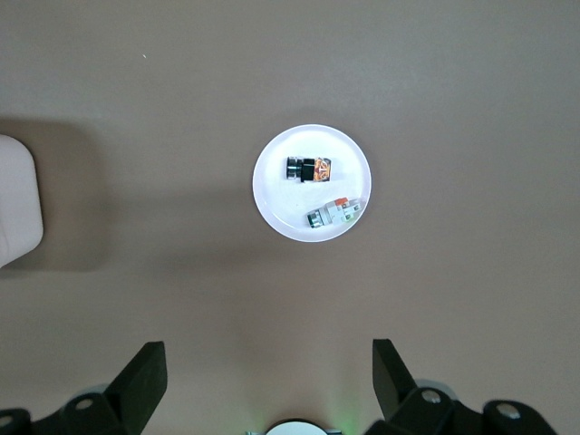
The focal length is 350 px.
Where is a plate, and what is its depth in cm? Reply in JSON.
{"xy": [281, 195], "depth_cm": 56.8}
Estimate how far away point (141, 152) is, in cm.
56.4
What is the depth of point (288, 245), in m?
0.59
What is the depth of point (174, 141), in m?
0.56
